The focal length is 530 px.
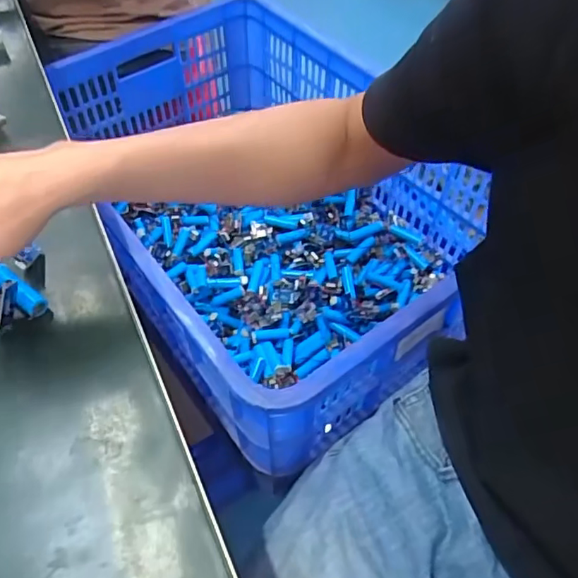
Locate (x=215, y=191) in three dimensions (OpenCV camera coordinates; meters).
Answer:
(-0.050, -0.066, 0.353)

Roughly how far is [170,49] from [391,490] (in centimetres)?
68.1

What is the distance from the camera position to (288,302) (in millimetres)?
743

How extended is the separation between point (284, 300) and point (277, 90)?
1.168 feet

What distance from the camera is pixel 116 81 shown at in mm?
755

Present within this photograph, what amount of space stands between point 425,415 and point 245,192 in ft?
0.827

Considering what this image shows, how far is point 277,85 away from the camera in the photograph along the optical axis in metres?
0.845

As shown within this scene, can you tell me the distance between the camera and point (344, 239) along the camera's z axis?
78.4cm

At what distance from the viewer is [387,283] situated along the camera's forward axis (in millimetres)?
726

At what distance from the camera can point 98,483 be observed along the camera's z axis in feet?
0.992

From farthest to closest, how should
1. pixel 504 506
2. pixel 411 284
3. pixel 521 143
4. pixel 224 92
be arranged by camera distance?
pixel 224 92
pixel 411 284
pixel 504 506
pixel 521 143

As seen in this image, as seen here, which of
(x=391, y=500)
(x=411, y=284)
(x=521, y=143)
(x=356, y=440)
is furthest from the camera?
(x=411, y=284)

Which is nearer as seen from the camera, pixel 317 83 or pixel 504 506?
pixel 504 506

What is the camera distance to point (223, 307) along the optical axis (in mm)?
760

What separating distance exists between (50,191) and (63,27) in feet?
2.088

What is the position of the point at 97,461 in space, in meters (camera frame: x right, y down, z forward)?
(-0.111, 0.098, 0.308)

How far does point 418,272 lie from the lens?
0.744 m

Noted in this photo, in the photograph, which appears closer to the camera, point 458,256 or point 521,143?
point 521,143

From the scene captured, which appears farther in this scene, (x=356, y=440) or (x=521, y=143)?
(x=356, y=440)

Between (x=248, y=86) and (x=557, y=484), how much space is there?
763 millimetres

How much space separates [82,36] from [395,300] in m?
0.609

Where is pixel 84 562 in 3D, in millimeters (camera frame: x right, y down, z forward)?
(-108, 142, 284)

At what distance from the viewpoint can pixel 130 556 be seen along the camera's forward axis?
0.283 metres
